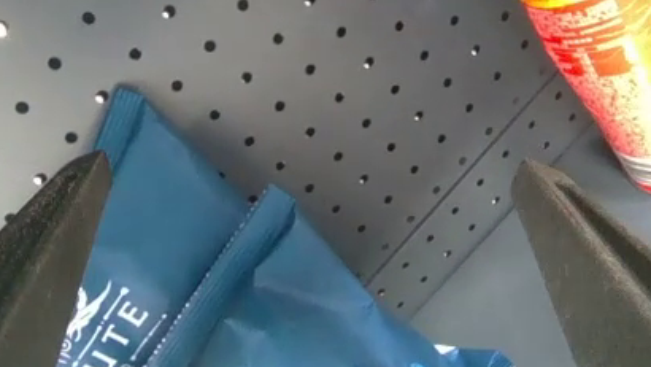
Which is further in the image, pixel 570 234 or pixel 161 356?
pixel 161 356

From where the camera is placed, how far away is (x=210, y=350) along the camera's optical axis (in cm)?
19.5

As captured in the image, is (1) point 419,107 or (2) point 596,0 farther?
(1) point 419,107

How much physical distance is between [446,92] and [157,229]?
0.635 feet

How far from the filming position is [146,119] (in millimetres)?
243

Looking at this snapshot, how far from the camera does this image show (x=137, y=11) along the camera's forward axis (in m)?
0.236

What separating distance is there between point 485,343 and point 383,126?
0.516 feet

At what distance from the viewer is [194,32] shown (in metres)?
0.250

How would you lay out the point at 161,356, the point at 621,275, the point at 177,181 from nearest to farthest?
the point at 621,275, the point at 161,356, the point at 177,181

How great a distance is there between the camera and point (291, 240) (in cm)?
21.7

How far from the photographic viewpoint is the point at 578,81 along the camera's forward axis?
0.269m

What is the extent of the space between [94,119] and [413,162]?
0.635 feet

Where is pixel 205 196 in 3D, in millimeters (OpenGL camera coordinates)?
(-59, -6, -250)

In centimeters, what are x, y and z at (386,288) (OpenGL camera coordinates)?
(4.2, -7.4, -36.9)

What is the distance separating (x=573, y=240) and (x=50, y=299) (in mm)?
98

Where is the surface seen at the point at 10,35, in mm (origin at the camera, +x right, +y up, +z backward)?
(-140, 66, -217)

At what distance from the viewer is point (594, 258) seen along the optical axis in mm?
98

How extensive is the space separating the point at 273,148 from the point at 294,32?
0.209 feet

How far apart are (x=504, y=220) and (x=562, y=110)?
8.5 cm

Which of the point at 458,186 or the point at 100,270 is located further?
the point at 458,186

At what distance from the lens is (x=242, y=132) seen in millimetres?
280

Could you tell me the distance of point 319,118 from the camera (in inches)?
11.70

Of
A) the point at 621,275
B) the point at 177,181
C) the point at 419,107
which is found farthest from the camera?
the point at 419,107
